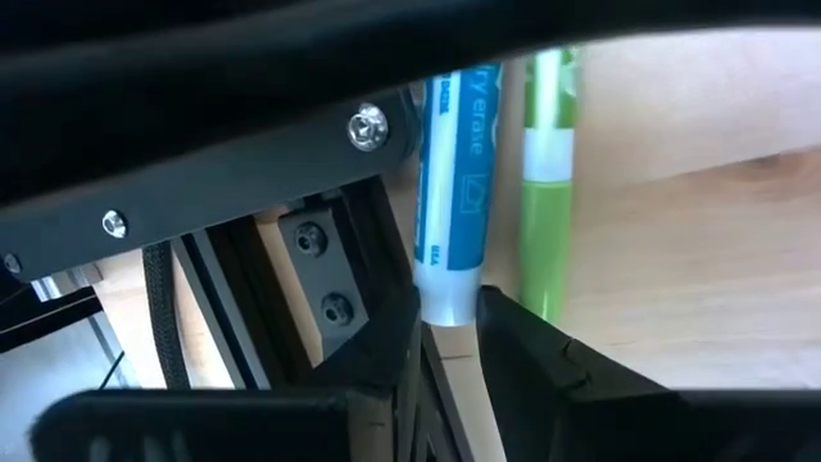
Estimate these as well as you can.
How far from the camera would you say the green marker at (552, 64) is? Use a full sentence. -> The camera depth at the green marker at (552, 64) is 85 mm.
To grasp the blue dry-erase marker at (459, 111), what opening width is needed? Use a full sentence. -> The real width of the blue dry-erase marker at (459, 111) is roughly 16 mm.
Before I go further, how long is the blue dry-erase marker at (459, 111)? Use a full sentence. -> The length of the blue dry-erase marker at (459, 111) is about 58 mm.
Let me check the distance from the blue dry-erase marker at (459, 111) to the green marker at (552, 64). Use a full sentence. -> The real-world distance between the blue dry-erase marker at (459, 111) and the green marker at (552, 64) is approximately 21 mm.
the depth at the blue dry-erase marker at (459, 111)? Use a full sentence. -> Along the camera's viewing axis, the blue dry-erase marker at (459, 111) is 85 mm out.
